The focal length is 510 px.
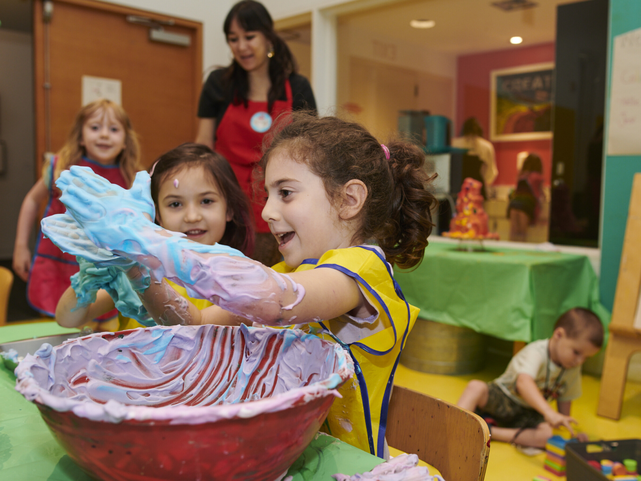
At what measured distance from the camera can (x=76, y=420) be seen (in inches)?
15.8

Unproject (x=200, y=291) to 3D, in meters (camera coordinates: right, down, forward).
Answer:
(-0.12, 0.05, 0.53)

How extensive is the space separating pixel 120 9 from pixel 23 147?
10.8 feet

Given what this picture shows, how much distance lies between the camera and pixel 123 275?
87 centimetres

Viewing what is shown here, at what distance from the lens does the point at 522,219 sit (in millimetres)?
2932

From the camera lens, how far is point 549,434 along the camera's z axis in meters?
1.81

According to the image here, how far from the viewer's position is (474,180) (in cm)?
291

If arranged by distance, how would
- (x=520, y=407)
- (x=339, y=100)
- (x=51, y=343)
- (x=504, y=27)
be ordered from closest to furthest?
(x=51, y=343) < (x=520, y=407) < (x=504, y=27) < (x=339, y=100)

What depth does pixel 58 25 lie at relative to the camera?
3.24m

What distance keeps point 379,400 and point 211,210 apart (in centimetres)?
65

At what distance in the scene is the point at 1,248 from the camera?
5.91m

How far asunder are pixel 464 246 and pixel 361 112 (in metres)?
1.37

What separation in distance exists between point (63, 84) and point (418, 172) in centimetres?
313

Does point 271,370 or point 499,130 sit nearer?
point 271,370

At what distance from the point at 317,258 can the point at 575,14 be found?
2.52 metres

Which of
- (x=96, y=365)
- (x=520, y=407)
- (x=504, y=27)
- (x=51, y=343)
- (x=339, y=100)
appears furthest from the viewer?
(x=339, y=100)

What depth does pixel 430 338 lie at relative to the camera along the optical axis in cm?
249

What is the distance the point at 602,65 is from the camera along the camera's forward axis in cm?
247

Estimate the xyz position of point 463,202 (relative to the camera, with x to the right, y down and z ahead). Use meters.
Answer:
(0.75, -0.20, 2.66)

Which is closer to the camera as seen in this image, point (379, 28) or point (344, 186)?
point (344, 186)

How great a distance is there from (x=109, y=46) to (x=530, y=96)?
8.97 feet

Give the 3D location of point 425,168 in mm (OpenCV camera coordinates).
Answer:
(208, -144, 1004)

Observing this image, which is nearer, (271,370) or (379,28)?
(271,370)
